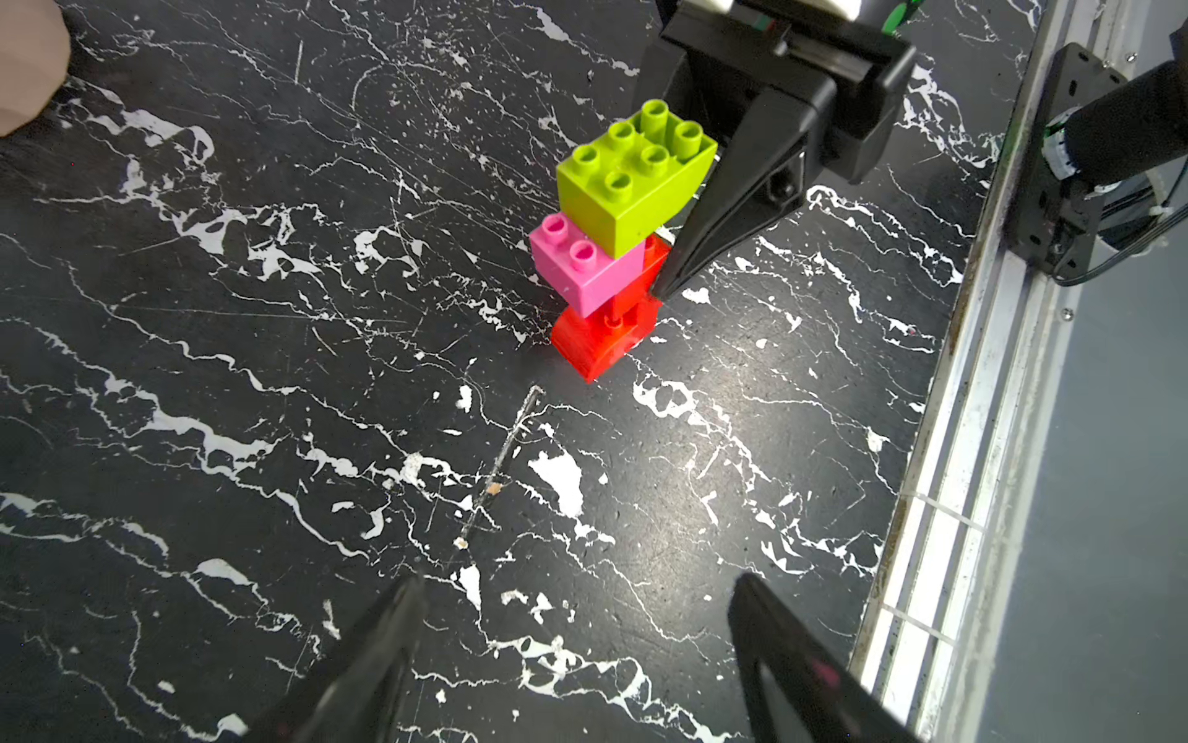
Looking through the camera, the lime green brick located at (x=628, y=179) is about thirteen centimetres away.
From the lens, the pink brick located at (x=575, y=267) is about fourteen centimetres away.
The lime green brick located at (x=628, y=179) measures five centimetres across.
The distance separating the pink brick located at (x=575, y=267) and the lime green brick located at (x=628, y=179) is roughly three centimetres.
